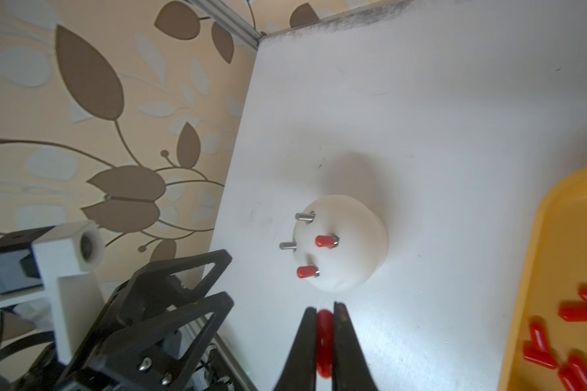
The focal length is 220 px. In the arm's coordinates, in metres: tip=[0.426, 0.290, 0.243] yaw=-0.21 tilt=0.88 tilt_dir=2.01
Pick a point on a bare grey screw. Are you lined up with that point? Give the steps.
Bare grey screw: pixel (146, 364)
Where the gripper would land if it went straight down: (432, 269)
Gap right in the picture: about -0.148 m
Gap up in the picture: about -0.051 m
Picture right, in the arm's axes = (cos(yaw), sin(yaw)) = (cos(-0.21), sin(-0.21)) = (0.978, -0.208)
Picture up, in the arm's axes = (-sin(yaw), cos(yaw)) = (0.208, 0.978)
Move = gap right * picture right + gap up * picture up = -0.148 * (0.978, -0.208) + (-0.051) * (0.208, 0.978) = (-0.155, -0.019) m
New position = tip + move = (0.426, 0.290) + (-0.155, -0.019) = (0.271, 0.271) m
Length of the move = sqrt((-0.155)^2 + (-0.019)^2) = 0.156 m
Lined up (within 0.02 m)? 0.156 >= 0.02, so no
